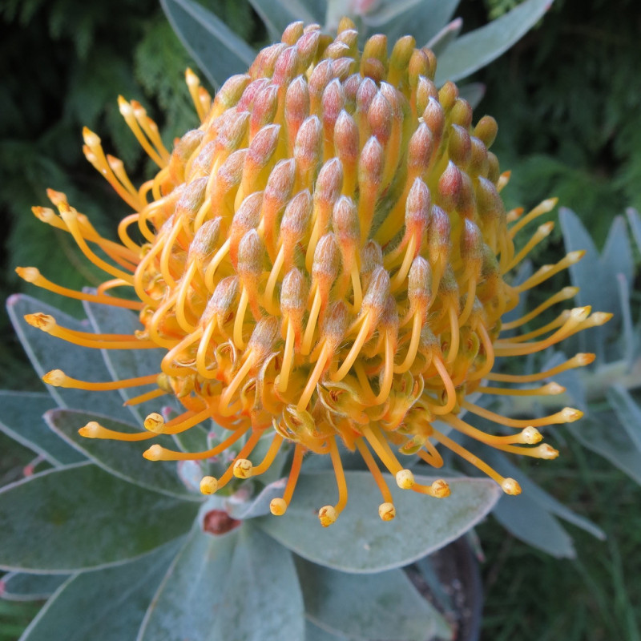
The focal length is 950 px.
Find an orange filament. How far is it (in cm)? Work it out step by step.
Location: (71, 292)
Edge pixels: (17, 273), (139, 310)
Apparent size = √((139 − 17)² + (310 − 273)²) = 127 px
Real size ≈ 2.4 cm
Depth = focal length × real size ÷ apparent size = 950 × 2.4 ÷ 127 = 18.0 cm
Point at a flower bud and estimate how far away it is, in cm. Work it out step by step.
Location: (296, 108)
Edge pixels: (290, 151), (300, 75)
Apparent size = √((300 − 290)² + (151 − 75)²) = 77 px
Real size ≈ 1.4 cm
Depth = focal length × real size ÷ apparent size = 950 × 1.4 ÷ 77 = 17.3 cm
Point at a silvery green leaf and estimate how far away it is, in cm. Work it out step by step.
Location: (365, 524)
Edge pixels: (267, 531), (495, 502)
Apparent size = √((495 − 267)² + (531 − 502)²) = 230 px
Real size ≈ 4.5 cm
Depth = focal length × real size ÷ apparent size = 950 × 4.5 ÷ 230 = 18.6 cm
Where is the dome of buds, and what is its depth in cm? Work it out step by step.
Location: (323, 268)
Edge pixels: (86, 143), (579, 412)
Apparent size = √((579 − 86)² + (412 − 143)²) = 562 px
Real size ≈ 10.4 cm
Depth = focal length × real size ÷ apparent size = 950 × 10.4 ÷ 562 = 17.6 cm
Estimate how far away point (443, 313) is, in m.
0.18
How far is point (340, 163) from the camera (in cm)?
16.8
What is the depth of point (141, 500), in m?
0.21
